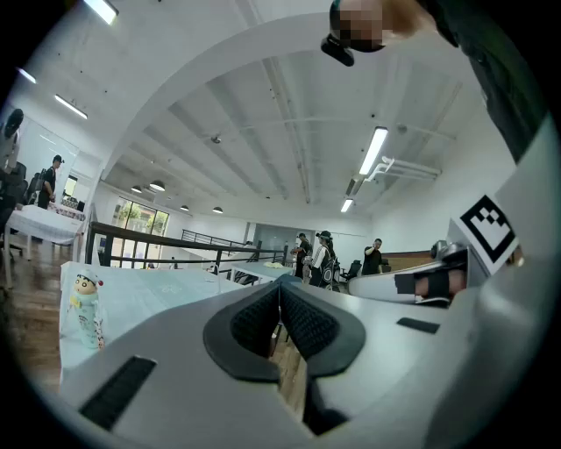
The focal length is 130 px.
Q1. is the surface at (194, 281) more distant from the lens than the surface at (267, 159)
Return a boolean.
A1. false

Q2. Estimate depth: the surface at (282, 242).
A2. about 6.15 metres

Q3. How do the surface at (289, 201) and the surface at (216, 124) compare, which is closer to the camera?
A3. the surface at (216, 124)

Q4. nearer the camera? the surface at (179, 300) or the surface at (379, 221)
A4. the surface at (179, 300)

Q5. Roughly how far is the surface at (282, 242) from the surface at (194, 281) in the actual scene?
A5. about 5.35 metres

